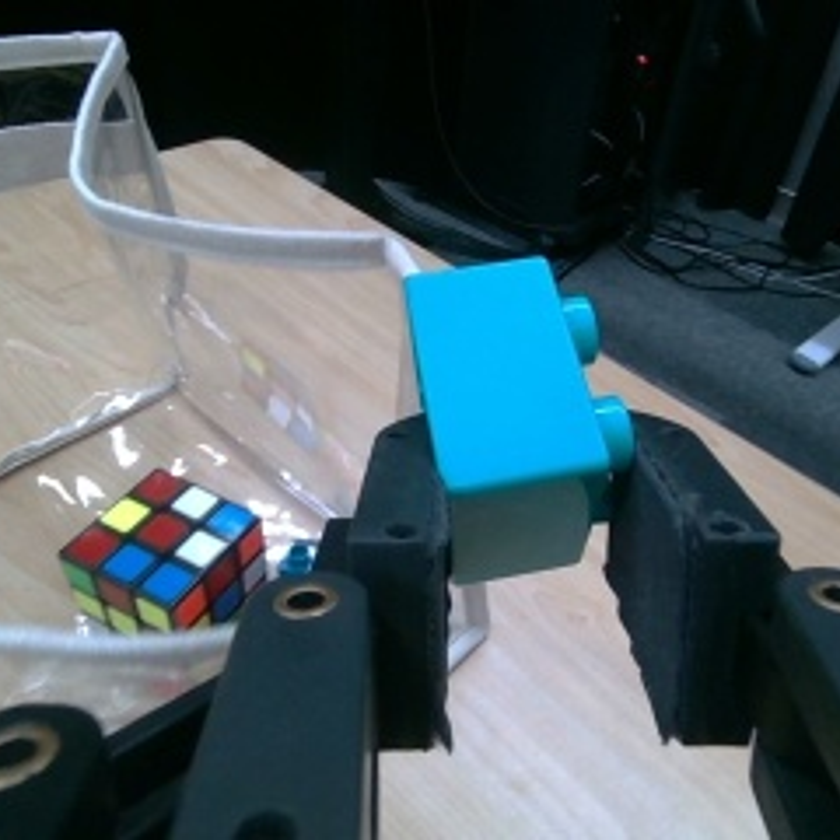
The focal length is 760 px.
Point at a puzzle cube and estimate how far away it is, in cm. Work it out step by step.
Position in the image: (162, 565)
Opposite edges: (103, 619), (236, 505)
Span in the image = √((236 − 103)² + (619 − 505)²) = 175 px
Real span ≈ 6.8 cm
Distance = focal length × real span ÷ span in the image = 760 × 6.8 ÷ 175 = 29.5 cm
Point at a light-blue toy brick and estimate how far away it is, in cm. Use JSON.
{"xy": [533, 439], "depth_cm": 8.9}
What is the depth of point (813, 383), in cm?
162.9
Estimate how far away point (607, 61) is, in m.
1.593
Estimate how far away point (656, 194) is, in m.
1.693
